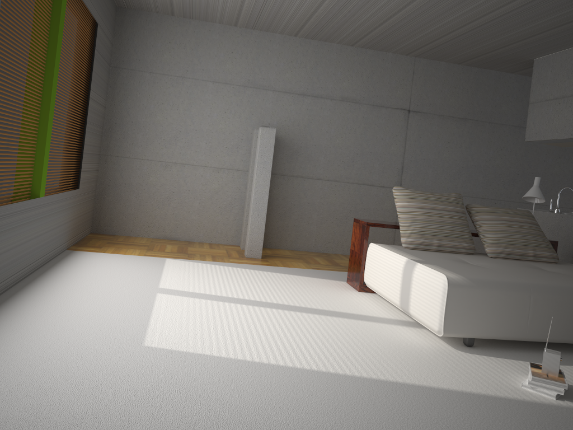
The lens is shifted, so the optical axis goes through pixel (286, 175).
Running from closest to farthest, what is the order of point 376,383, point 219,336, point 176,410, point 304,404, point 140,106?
point 176,410
point 304,404
point 376,383
point 219,336
point 140,106

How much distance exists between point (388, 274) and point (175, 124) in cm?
392

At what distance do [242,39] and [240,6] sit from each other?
3.09 ft

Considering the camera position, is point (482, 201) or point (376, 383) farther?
point (482, 201)

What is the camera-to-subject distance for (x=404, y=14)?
5836 mm

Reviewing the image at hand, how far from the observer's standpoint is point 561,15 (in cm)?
532

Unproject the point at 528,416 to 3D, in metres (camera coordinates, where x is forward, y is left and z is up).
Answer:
(2.57, -1.26, -1.25)

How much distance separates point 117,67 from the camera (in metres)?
6.84

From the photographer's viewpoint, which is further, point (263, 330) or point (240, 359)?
point (263, 330)

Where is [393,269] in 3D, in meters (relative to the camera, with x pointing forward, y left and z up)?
(4.35, -0.94, -0.82)

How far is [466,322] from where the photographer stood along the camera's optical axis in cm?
353

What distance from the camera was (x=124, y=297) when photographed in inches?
153

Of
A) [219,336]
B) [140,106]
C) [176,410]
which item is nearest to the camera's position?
[176,410]

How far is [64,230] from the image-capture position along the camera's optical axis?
5.26 m

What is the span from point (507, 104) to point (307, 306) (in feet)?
18.1

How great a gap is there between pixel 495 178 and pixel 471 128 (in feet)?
2.99

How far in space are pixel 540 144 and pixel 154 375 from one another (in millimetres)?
7539

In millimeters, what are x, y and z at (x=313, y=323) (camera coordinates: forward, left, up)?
(3765, -207, -1130)

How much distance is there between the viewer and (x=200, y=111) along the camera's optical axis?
7067 millimetres

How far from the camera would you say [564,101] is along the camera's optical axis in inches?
251

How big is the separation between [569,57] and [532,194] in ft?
6.85

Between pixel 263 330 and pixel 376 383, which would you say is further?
pixel 263 330

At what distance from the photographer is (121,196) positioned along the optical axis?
6.89 m
